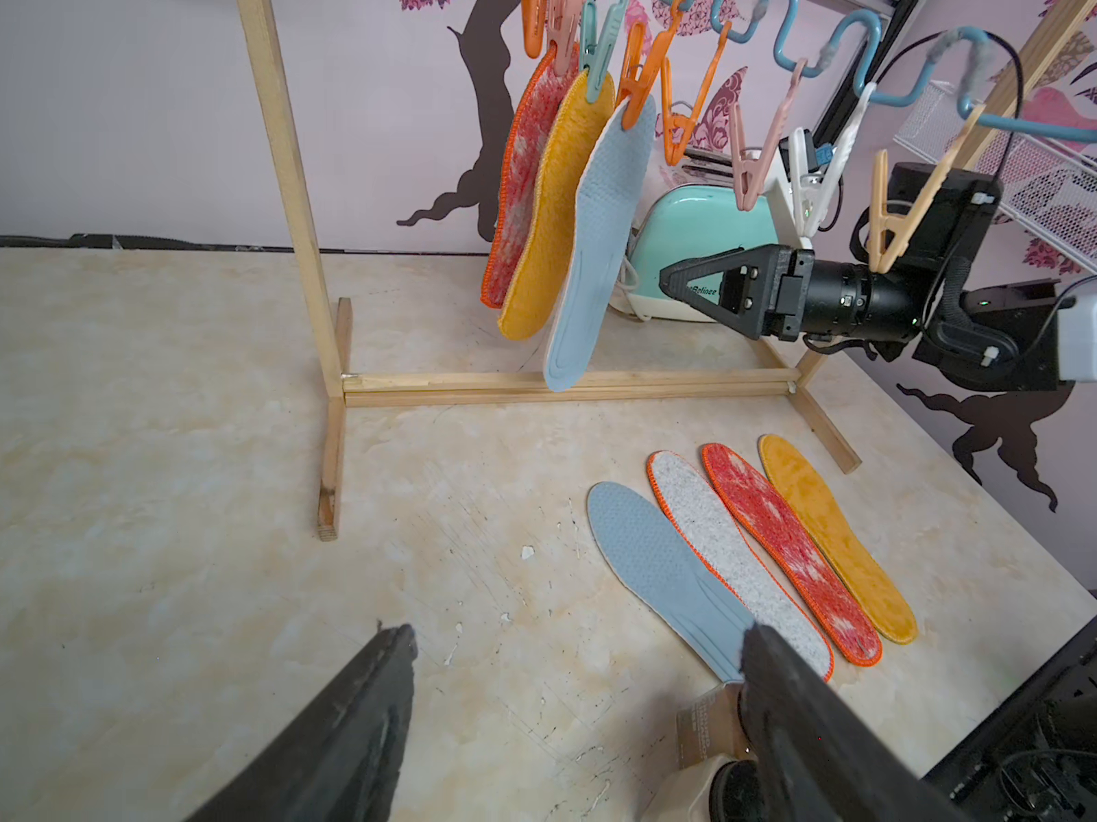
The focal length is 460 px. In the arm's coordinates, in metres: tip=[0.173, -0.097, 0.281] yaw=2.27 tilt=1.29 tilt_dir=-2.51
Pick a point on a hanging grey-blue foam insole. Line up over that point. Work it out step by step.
Hanging grey-blue foam insole: at (591, 262)
Going straight down, the gripper lands at: (464, 821)
Gap right in the picture ≈ 0.034 m
Gap up in the picture ≈ 0.298 m
Picture right, in the arm's axes = (cos(yaw), sin(yaw)) = (cos(2.27), sin(2.27)) = (-0.644, 0.765)
Picture up, in the arm's axes = (-sin(yaw), cos(yaw)) = (-0.765, -0.644)
Move = gap right × picture right + gap up × picture up = 0.034 × (-0.644, 0.765) + 0.298 × (-0.765, -0.644) = (-0.250, -0.166) m
New position = tip + move = (0.173, -0.097) + (-0.250, -0.166) = (-0.077, -0.263) m
Distance to move = √((-0.250)² + (-0.166)²) = 0.300 m
Already lined up (within 0.02 m)? 0.300 ≥ 0.02, so no
